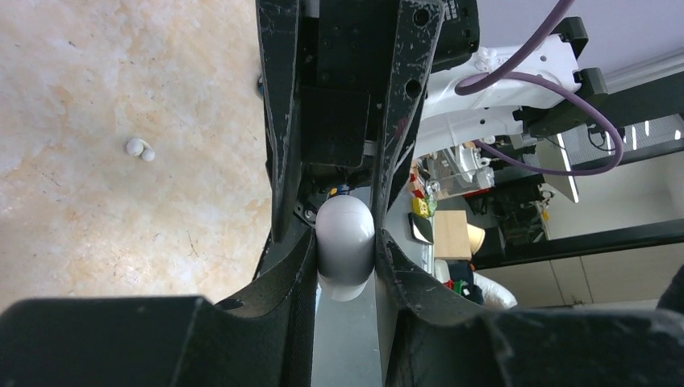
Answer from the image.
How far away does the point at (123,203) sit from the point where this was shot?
roughly 339 mm
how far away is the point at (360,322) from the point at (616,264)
roughly 4090 mm
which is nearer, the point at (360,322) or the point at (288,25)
the point at (288,25)
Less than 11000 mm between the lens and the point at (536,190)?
yes
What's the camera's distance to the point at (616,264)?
roughly 3585 mm
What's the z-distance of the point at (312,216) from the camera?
roughly 573 mm
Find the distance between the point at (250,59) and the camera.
roughly 558 mm
